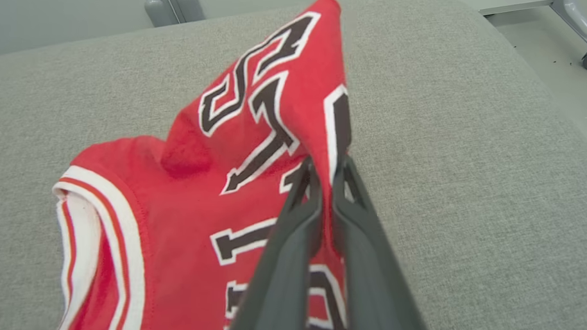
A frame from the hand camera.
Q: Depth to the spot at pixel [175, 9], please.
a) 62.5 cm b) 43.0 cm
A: a
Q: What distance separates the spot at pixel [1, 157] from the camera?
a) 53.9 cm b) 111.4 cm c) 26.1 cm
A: c
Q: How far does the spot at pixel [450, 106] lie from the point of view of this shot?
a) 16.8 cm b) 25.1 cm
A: b
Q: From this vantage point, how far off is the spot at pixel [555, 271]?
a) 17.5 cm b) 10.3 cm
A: a
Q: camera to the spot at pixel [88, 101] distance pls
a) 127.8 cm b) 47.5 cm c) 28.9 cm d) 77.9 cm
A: c
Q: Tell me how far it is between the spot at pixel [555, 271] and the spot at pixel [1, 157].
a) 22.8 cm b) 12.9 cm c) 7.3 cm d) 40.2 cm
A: d
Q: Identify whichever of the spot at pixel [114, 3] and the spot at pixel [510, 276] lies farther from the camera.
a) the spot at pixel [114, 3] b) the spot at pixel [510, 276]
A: a
